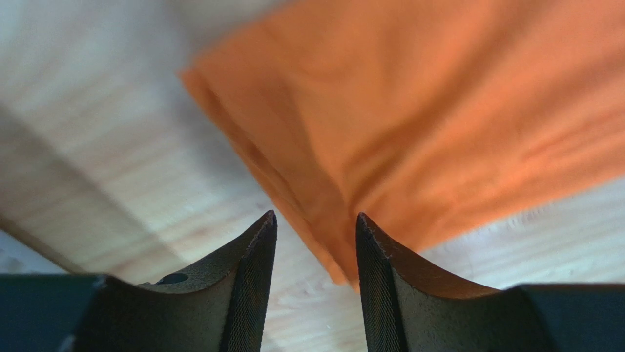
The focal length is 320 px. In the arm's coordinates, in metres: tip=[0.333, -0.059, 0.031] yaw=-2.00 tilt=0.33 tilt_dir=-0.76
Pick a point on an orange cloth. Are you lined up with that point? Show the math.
Orange cloth: pixel (424, 113)
Spot straight below the gripper: (311, 195)
Error right in the image ≈ 0.052 m
Error up in the image ≈ 0.043 m
Image right, in the arm's axes = (cos(yaw), sin(yaw)) = (cos(-2.00), sin(-2.00)) = (-0.416, -0.909)
Image up, in the arm's axes = (-sin(yaw), cos(yaw)) = (0.909, -0.416)
Move = error right · image right + error up · image up = 0.052 · (-0.416, -0.909) + 0.043 · (0.909, -0.416) = (0.017, -0.065) m
Target = tip + move = (0.333, -0.059) + (0.017, -0.065) = (0.350, -0.124) m
Distance to move = √(0.017² + (-0.065)²) = 0.067 m
Lined up (within 0.02 m)? 0.067 ≥ 0.02, so no
